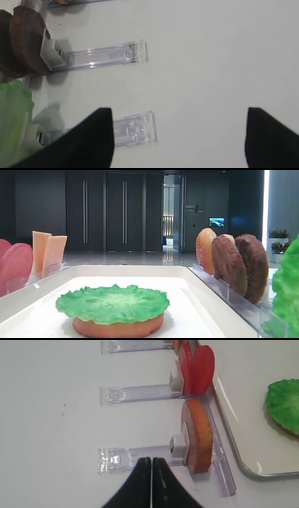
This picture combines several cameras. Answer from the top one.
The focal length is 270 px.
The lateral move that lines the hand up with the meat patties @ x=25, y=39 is 18.3 centimetres left.
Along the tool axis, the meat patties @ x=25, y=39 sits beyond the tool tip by 21.5 centimetres.
